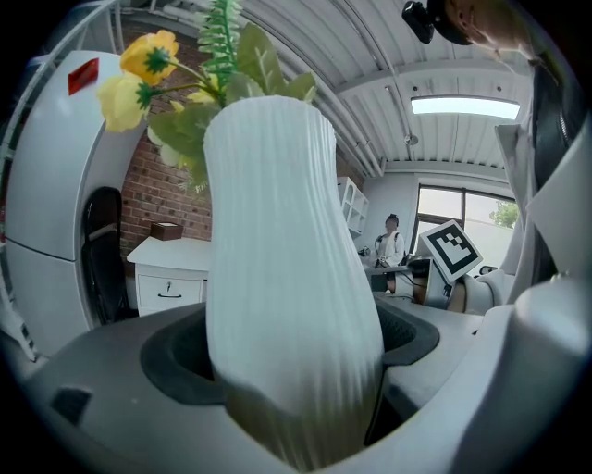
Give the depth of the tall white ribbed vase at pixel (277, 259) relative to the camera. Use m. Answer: I'd estimate 0.059 m.
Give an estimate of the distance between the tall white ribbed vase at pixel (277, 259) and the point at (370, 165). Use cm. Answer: It's about 298.4 cm.
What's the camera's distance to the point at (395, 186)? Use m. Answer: 2.400 m or so.
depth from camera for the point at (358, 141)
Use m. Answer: I'd estimate 1.846 m.
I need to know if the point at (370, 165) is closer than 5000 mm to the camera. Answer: yes
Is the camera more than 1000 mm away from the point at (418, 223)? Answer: yes
